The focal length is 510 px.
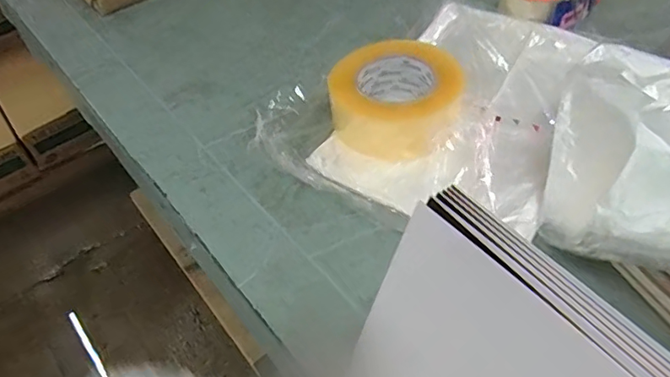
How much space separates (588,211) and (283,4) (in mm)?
509

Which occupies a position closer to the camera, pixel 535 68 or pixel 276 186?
pixel 276 186

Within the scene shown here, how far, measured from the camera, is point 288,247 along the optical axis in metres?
0.461

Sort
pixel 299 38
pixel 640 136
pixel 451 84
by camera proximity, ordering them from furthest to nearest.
1. pixel 299 38
2. pixel 451 84
3. pixel 640 136

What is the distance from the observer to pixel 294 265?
1.473ft

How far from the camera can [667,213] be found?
1.148 feet

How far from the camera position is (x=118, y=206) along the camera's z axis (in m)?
1.609

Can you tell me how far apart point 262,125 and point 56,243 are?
133.0 centimetres

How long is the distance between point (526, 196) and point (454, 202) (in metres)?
0.240

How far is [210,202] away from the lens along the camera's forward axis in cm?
50.7

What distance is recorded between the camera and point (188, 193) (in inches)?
20.26

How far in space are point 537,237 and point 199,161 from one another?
340 mm

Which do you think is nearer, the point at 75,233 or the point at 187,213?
the point at 187,213

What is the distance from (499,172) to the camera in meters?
0.490

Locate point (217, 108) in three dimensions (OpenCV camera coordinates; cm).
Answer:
(-13.7, -9.3, 59.7)

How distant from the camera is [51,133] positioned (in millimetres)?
1596

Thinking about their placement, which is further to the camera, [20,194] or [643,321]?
[20,194]

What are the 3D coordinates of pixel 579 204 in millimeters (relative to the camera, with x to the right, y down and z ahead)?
(196, 12, 412)

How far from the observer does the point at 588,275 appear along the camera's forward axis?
419 millimetres

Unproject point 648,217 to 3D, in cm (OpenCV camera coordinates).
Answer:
(21.8, 2.0, 35.8)

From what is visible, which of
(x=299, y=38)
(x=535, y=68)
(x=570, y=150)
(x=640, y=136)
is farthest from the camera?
(x=299, y=38)

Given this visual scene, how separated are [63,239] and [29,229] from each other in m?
0.139

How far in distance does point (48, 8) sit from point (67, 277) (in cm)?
89.9
